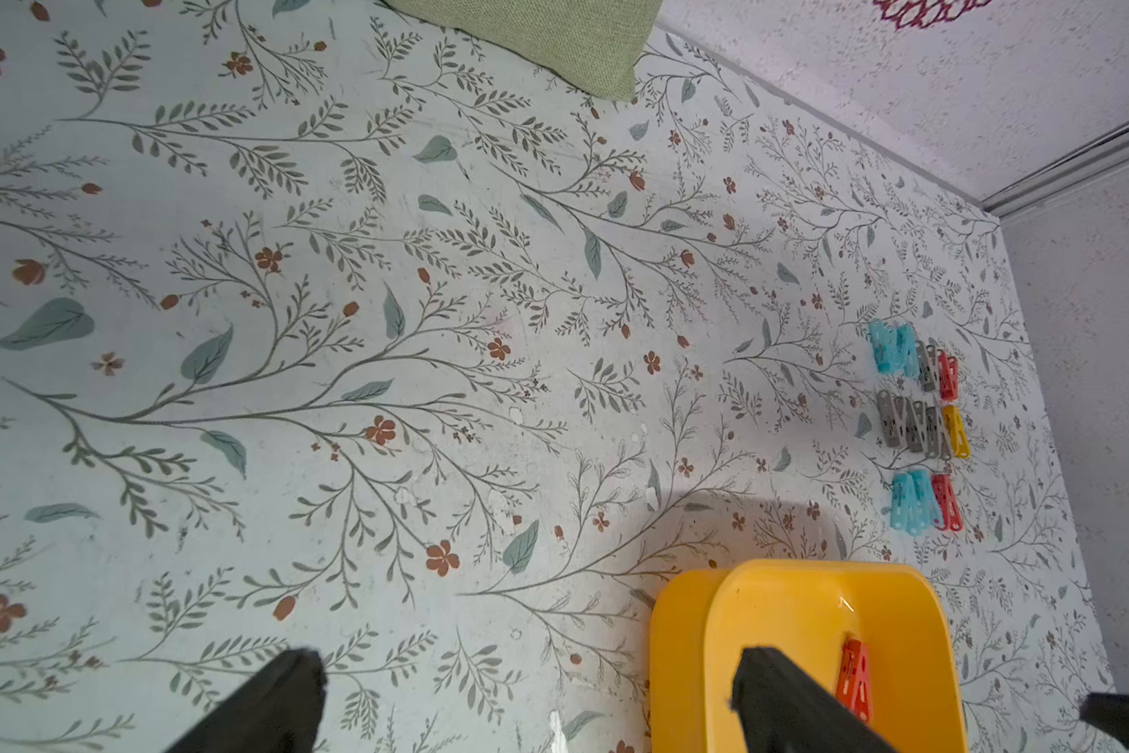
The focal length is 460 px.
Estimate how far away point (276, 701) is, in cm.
7.4
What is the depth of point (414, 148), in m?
0.311
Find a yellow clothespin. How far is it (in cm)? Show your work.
Pixel: (949, 410)
Opposite edges: (949, 405), (963, 458)
Size in pixels = √((963 − 949)² + (458 − 405)²) = 55 px
Physical size ≈ 6.1 cm
Depth = focal length × physical size ÷ size in pixels = 460 × 6.1 ÷ 55 = 51.0 cm
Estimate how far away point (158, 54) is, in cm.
25.3
